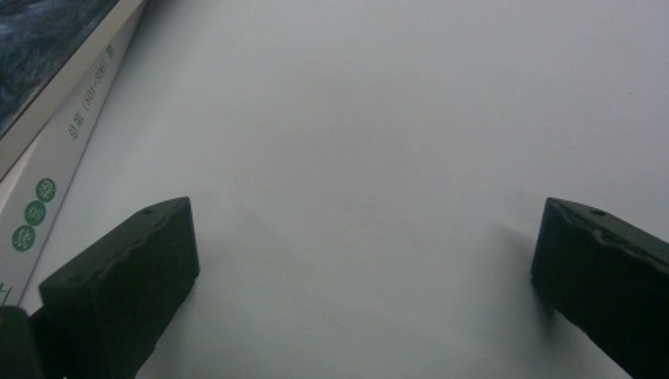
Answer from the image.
**Question:** I want to know how far point (160, 326) is from point (609, 111). In centimetres, please. Write numbers in words.
**Answer:** fifteen centimetres

**Question:** I want to know how far point (234, 294) is from point (351, 348). In centimetres, please. Write numbers in words.
**Answer:** three centimetres

**Question:** I want to know how far point (535, 103) is from point (494, 147). In centimetres, please. Write numbers in words.
**Answer:** three centimetres

**Question:** Does the camera see point (609, 111) at a greater distance than point (351, 348)?
**Answer:** yes

**Question:** Can you tell how far point (494, 147) is from the camera, in centimetres? Write numbers in words.
**Answer:** ten centimetres

